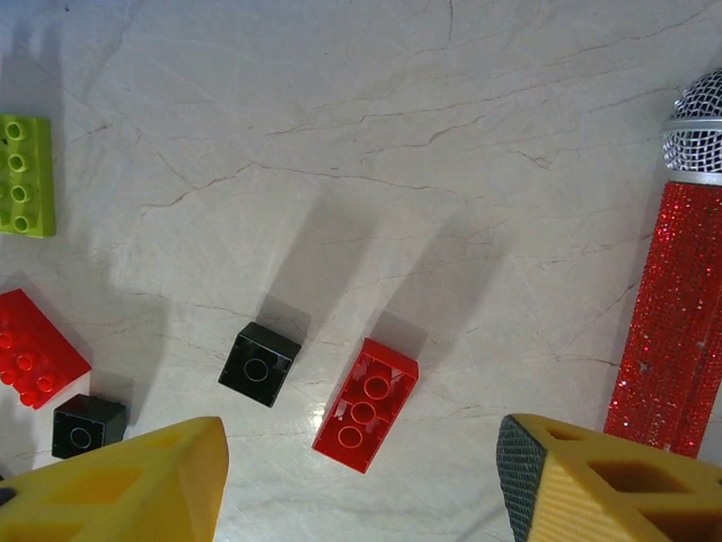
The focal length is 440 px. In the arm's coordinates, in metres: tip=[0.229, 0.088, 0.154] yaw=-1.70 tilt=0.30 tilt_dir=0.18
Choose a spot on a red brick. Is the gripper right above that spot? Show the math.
Red brick: at (364, 404)
Where the gripper would land: (387, 290)
Error right in the image ≈ -0.012 m
Error up in the image ≈ -0.060 m
Image right, in the arm's axes = (cos(yaw), sin(yaw)) = (cos(-1.70), sin(-1.70)) = (-0.129, -0.992)
Image up, in the arm's axes = (-sin(yaw), cos(yaw)) = (0.992, -0.129)
Move = error right · image right + error up · image up = -0.012 · (-0.129, -0.992) + (-0.060) · (0.992, -0.129) = (-0.058, 0.020) m
Goal = tip + move = (0.229, 0.088) + (-0.058, 0.020) = (0.171, 0.108) m
Distance to move = √((-0.058)² + 0.020²) = 0.061 m
Lined up (within 0.02 m)? 0.061 ≥ 0.02, so no
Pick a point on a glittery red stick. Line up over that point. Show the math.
Glittery red stick: at (675, 339)
Where the gripper would land: (387, 290)
Error right in the image ≈ 0.123 m
Error up in the image ≈ -0.012 m
Image right, in the arm's axes = (cos(yaw), sin(yaw)) = (cos(-1.70), sin(-1.70)) = (-0.129, -0.992)
Image up, in the arm's axes = (-sin(yaw), cos(yaw)) = (0.992, -0.129)
Move = error right · image right + error up · image up = 0.123 · (-0.129, -0.992) + (-0.012) · (0.992, -0.129) = (-0.028, -0.120) m
Goal = tip + move = (0.229, 0.088) + (-0.028, -0.120) = (0.201, -0.032) m
Distance to move = √((-0.028)² + (-0.120)²) = 0.123 m
Lined up before moving (within 0.02 m)? 0.123 ≥ 0.02, so no
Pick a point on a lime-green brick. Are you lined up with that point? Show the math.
Lime-green brick: at (27, 176)
Where the gripper would land: (387, 290)
Error right in the image ≈ -0.191 m
Error up in the image ≈ 0.063 m
Image right, in the arm's axes = (cos(yaw), sin(yaw)) = (cos(-1.70), sin(-1.70)) = (-0.129, -0.992)
Image up, in the arm's axes = (-sin(yaw), cos(yaw)) = (0.992, -0.129)
Move = error right · image right + error up · image up = -0.191 · (-0.129, -0.992) + 0.063 · (0.992, -0.129) = (0.087, 0.181) m
Goal = tip + move = (0.229, 0.088) + (0.087, 0.181) = (0.316, 0.269) m
Distance to move = √(0.087² + 0.181²) = 0.201 m
Lined up (within 0.02 m)? 0.201 ≥ 0.02, so no
